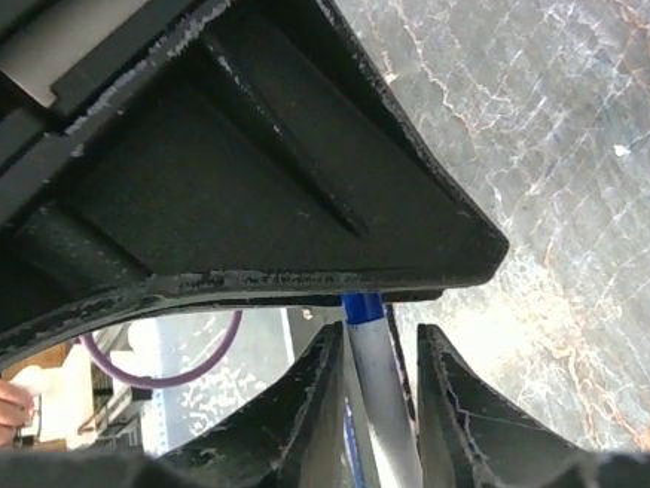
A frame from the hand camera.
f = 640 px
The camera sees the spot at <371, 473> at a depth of 36.8 cm.
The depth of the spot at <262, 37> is 12.1 cm.
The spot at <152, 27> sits 10.2 cm from the camera.
